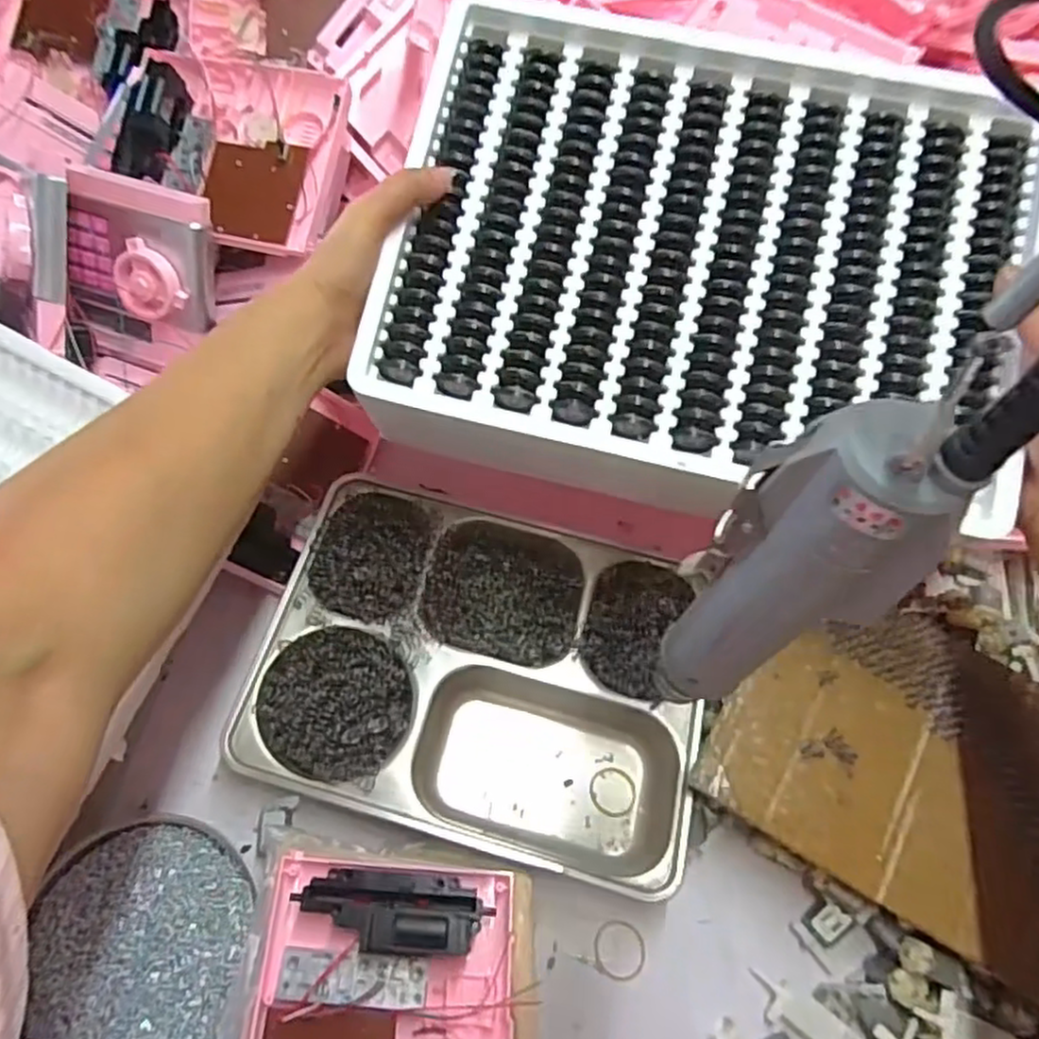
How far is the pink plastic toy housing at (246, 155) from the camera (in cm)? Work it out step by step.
Edge pixels: (142, 81), (346, 82)
Real span ~ 15.3 cm
Span in the image = sqrt((346 - 142)**2 + (82 - 81)**2) = 204 px
Focal length ~ 720 px
Depth = focal length * real span / span in the image = 720 * 15.3 / 204 = 54.0 cm
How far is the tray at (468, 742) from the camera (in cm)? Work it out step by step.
Edge pixels: (271, 617), (696, 751)
Real span ~ 29.8 cm
Span in the image = sqrt((696 - 271)**2 + (751 - 617)**2) = 446 px
Depth = focal length * real span / span in the image = 720 * 29.8 / 446 = 48.1 cm
